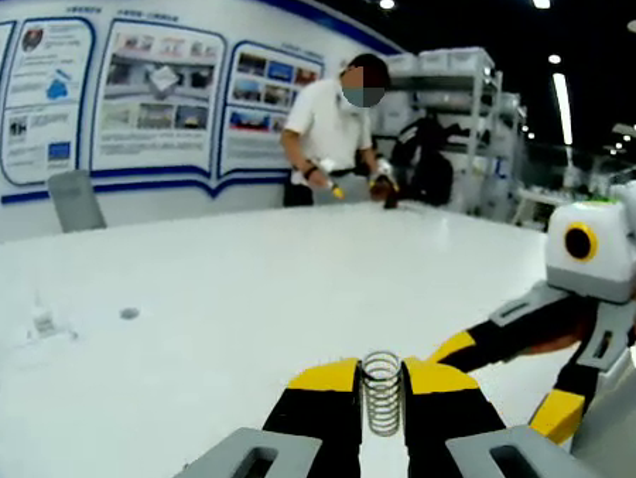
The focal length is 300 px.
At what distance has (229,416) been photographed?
0.281 meters

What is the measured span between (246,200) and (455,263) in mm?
1992

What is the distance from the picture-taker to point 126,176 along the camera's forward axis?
173.5cm

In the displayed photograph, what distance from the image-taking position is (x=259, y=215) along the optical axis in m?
1.187

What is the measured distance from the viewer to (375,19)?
2.729 meters

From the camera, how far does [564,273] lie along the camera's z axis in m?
0.157

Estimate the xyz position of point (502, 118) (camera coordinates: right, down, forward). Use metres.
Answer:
(2.111, -1.417, 2.814)

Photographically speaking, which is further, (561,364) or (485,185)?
(485,185)

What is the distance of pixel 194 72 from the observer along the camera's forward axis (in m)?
1.816

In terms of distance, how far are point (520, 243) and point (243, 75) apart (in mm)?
2216

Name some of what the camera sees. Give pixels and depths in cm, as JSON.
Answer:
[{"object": "small coiled silver metal spring", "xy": [380, 399], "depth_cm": 11.0}, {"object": "white counter", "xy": [199, 340], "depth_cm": 40.8}, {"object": "white shirt", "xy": [341, 132], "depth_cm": 151.1}]

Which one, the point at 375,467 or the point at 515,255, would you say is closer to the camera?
the point at 375,467

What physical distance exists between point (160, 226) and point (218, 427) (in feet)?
2.661

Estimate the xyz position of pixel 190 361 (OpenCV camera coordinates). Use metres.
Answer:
(-0.179, 0.164, 0.359)

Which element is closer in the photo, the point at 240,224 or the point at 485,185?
the point at 240,224

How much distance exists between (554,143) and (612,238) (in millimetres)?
7767

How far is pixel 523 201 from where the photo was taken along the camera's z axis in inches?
171.71

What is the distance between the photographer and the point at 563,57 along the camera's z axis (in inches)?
100.02
